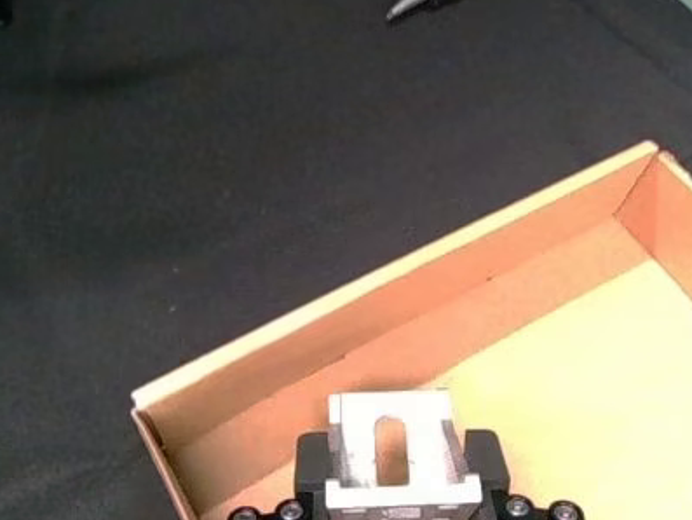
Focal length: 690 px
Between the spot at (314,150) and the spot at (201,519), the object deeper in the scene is the spot at (314,150).
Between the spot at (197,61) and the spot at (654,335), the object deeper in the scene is the spot at (197,61).
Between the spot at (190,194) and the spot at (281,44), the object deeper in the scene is the spot at (281,44).
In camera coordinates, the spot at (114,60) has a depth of 11.8 in.
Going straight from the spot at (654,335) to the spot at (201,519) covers 6.7 in.
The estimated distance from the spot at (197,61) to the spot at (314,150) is 2.8 in.
